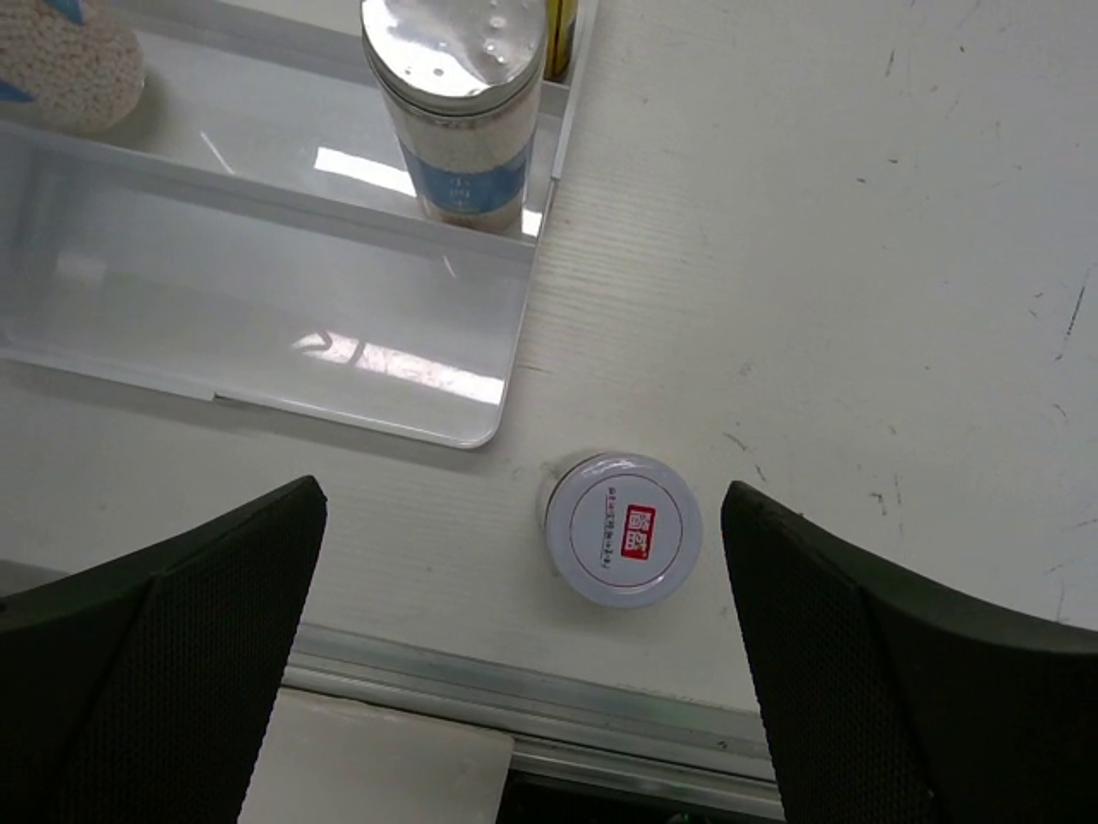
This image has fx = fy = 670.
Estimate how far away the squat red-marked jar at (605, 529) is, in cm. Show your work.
Real span ≈ 6.2 cm
Edges: (544, 529), (702, 529)
Span in pixels = 702 − 544 = 158 px
Depth = focal length × real span ÷ span in pixels = 670 × 6.2 ÷ 158 = 26.3 cm
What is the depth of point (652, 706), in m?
0.361
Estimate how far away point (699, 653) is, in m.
0.360
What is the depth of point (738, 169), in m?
0.366
